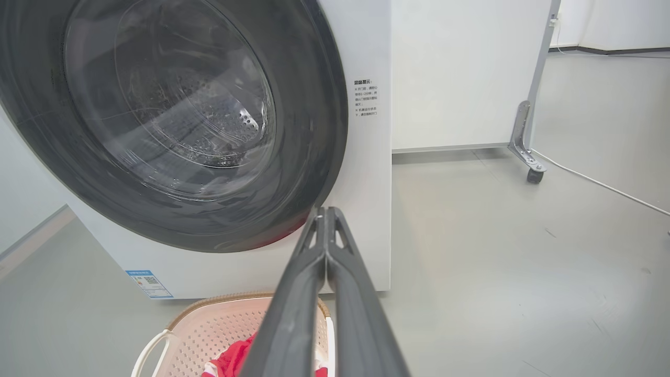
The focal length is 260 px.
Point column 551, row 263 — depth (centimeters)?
63.9
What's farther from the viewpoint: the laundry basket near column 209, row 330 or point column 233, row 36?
laundry basket near column 209, row 330
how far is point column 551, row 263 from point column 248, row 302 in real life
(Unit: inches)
28.9
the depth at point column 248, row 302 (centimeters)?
50.6
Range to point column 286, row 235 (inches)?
18.0
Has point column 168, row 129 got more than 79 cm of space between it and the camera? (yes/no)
no
